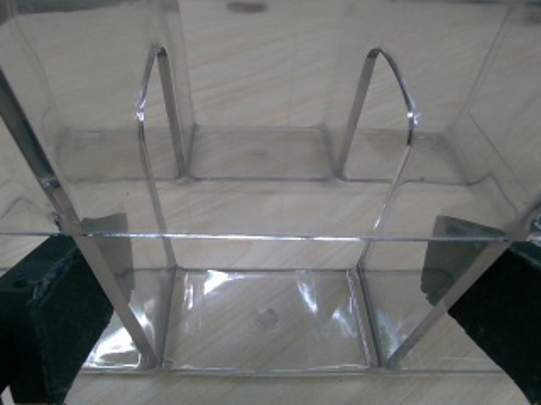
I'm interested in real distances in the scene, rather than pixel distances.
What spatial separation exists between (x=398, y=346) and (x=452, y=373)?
0.03m

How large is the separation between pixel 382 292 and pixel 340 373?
0.03m

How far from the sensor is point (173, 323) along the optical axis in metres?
0.13

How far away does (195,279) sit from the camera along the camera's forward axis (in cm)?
15.2

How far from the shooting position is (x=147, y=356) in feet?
0.39

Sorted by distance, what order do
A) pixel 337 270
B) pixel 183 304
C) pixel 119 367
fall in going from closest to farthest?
pixel 119 367 < pixel 183 304 < pixel 337 270

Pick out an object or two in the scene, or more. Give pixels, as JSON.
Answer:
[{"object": "organizer", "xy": [267, 193]}]

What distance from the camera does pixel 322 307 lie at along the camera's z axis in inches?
5.71

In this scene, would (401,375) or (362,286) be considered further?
(362,286)

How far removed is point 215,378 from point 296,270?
0.06m

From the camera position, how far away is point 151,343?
10.9cm

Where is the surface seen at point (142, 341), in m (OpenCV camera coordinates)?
(-0.037, 0.040, 0.103)

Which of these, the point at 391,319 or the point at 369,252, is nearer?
the point at 391,319

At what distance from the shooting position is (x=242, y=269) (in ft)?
0.52

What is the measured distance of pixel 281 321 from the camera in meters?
0.14

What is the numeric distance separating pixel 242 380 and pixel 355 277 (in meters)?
0.06

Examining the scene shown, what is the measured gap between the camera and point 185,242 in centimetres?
16.7

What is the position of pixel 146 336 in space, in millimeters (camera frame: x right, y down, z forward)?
(-36, 38, 102)
